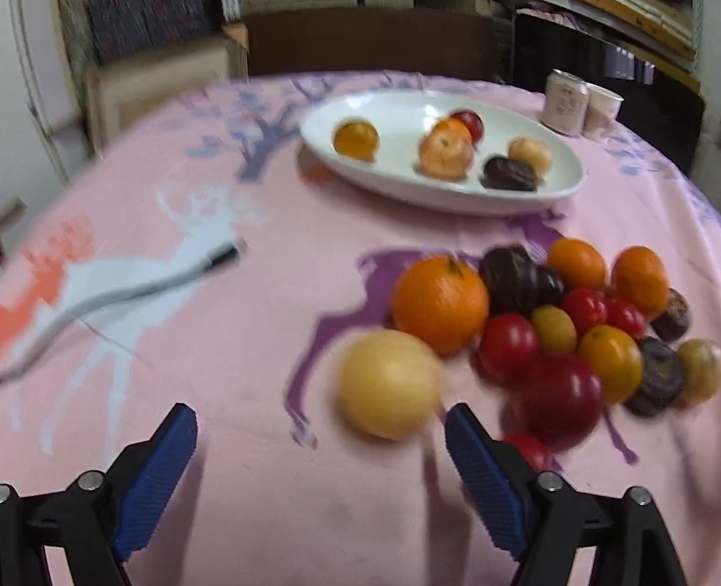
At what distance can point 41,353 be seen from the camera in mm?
146

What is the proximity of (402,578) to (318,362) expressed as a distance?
100 mm

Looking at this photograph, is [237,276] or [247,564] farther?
[237,276]

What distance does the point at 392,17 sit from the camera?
0.885 meters

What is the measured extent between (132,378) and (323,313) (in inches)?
4.06

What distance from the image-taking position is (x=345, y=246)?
0.217m

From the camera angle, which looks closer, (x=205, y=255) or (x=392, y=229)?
(x=205, y=255)

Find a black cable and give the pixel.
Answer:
(105, 300)

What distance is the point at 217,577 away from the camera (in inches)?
3.53

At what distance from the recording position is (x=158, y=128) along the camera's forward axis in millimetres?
386

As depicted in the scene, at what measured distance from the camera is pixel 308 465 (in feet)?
0.413

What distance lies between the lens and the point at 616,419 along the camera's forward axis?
0.454 feet

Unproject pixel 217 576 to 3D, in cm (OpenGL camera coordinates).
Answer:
(-4.8, -10.2, -9.0)

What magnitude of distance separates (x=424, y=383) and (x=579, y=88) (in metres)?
0.498

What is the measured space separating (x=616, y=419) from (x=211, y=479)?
0.192m

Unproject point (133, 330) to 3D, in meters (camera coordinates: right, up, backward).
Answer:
(-0.122, -0.019, -0.164)

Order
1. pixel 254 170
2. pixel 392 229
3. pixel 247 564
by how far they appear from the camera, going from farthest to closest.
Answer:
pixel 254 170 → pixel 392 229 → pixel 247 564

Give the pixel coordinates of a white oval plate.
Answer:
(562, 189)

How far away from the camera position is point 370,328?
174 millimetres

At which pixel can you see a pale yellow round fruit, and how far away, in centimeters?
(387, 384), 12.1 centimeters
